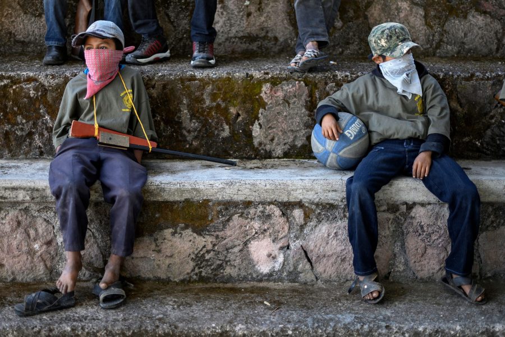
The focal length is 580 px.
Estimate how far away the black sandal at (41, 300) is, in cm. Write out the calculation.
Endpoints: (14, 307), (74, 294)
Real size: about 27.8 cm
Size in the image = sqrt((74 - 14)^2 + (307 - 294)^2) = 61 px
Distance from the camera = focal length * real size / size in the image = 580 * 27.8 / 61 = 264.3 cm
